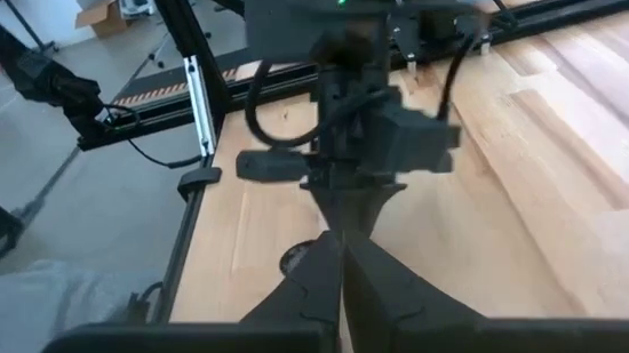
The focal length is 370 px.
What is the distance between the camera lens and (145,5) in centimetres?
340.1

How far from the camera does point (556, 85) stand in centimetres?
45.4

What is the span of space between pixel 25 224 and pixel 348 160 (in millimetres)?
2435

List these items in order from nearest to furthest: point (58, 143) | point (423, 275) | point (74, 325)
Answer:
point (423, 275), point (74, 325), point (58, 143)

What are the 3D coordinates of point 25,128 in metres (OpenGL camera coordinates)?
(-2.547, 0.425, -3.189)

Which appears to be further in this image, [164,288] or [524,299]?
[164,288]

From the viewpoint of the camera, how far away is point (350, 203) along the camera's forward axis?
0.291 m

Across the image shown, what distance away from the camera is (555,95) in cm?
44.0

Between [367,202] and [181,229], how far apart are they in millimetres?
245

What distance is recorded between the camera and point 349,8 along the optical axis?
0.729 ft

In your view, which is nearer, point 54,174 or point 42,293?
point 42,293

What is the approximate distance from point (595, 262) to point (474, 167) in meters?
0.137

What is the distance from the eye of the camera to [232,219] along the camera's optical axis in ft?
1.392

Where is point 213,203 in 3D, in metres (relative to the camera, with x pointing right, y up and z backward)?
(-0.125, -0.034, -0.455)

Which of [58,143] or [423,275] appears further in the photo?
[58,143]

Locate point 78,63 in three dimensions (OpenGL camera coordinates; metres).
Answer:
(-2.594, 1.244, -4.001)

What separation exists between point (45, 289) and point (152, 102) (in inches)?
14.03

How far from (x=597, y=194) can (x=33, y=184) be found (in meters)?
2.932

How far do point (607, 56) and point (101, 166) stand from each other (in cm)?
253.8

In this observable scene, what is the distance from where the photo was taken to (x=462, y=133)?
1.420 feet

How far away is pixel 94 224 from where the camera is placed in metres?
1.880

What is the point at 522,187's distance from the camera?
0.354 meters

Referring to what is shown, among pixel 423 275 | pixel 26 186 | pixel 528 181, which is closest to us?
pixel 423 275
